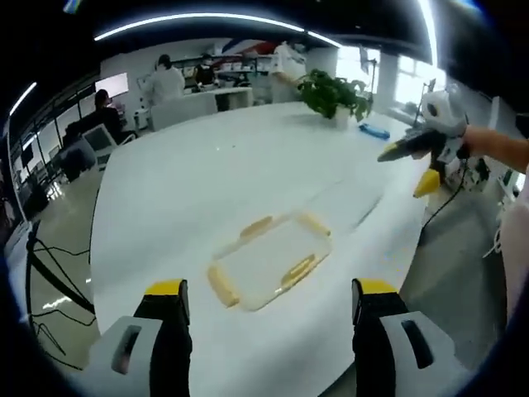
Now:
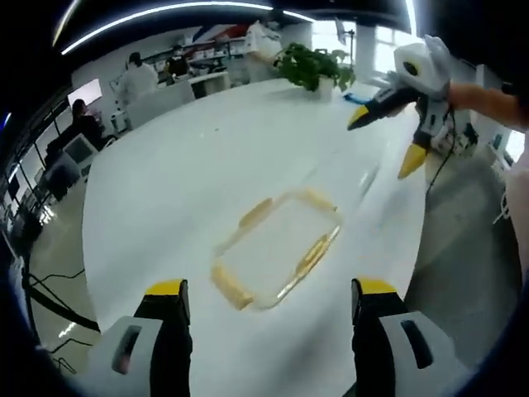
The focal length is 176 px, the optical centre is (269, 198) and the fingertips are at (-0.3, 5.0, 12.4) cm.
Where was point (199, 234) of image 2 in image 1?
[203, 239]
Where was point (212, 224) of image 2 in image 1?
[216, 232]
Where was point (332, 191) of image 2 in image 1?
[330, 217]
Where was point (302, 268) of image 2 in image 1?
[288, 280]
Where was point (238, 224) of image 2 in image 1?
[239, 235]
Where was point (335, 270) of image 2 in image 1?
[319, 287]
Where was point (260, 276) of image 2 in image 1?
[251, 282]
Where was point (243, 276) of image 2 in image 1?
[235, 280]
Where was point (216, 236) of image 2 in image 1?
[217, 243]
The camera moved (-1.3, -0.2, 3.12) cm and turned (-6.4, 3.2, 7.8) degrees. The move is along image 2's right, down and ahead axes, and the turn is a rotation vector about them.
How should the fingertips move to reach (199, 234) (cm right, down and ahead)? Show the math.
In image 1: (203, 239)
Lens distortion: small
Corrected for the turn = (203, 239) rotated by (6.4, -3.2, -7.8) degrees = (198, 229)
Parallax in y = 229 - 234 = -5 px, too small to triangulate
Estimated depth: about 25.1 cm
Right of the camera: about -10.8 cm
Down from the camera: about 5.5 cm
From the fingertips = (right, down, depth) - fingertips = (-10.8, 5.5, 25.1) - (-0.3, 5.0, 12.4) = (-10.5, 0.5, 12.7) cm
Between the fingers? no
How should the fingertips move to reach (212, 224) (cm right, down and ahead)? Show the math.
In image 1: (216, 232)
Lens distortion: small
Corrected for the turn = (216, 232) rotated by (6.4, -3.2, -7.8) degrees = (210, 220)
Parallax in y = 220 - 224 = -4 px, too small to triangulate
Estimated depth: about 26.3 cm
Right of the camera: about -8.9 cm
Down from the camera: about 4.1 cm
From the fingertips = (right, down, depth) - fingertips = (-8.9, 4.1, 26.3) - (-0.3, 5.0, 12.4) = (-8.6, -0.9, 13.9) cm
Between the fingers? no
